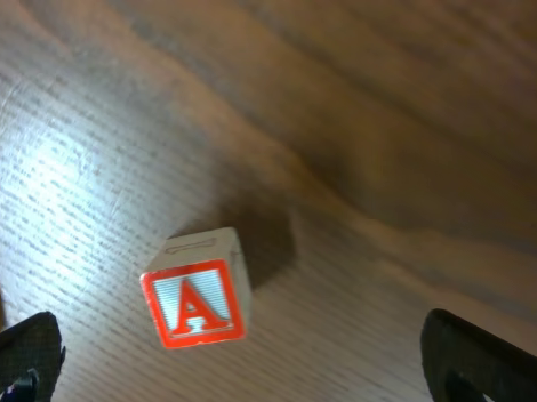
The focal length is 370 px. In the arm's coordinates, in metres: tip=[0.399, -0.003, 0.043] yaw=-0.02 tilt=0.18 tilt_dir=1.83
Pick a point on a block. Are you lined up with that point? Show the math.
Block: pixel (197, 287)
Going straight down, the gripper lands at: (239, 290)
Gap right in the picture ≈ -0.014 m
Gap up in the picture ≈ 0.001 m
Picture right, in the arm's axes = (cos(yaw), sin(yaw)) = (cos(-0.02), sin(-0.02)) = (1.000, -0.020)
Picture up, in the arm's axes = (-sin(yaw), cos(yaw)) = (0.020, 1.000)
Move = gap right * picture right + gap up * picture up = -0.014 * (1.000, -0.020) + 0.001 * (0.020, 1.000) = (-0.014, 0.001) m
New position = tip + move = (0.399, -0.003) + (-0.014, 0.001) = (0.385, -0.002) m
Distance to move = sqrt((-0.014)^2 + 0.001^2) = 0.014 m
Lined up (within 0.02 m)? 0.014 < 0.02, so yes
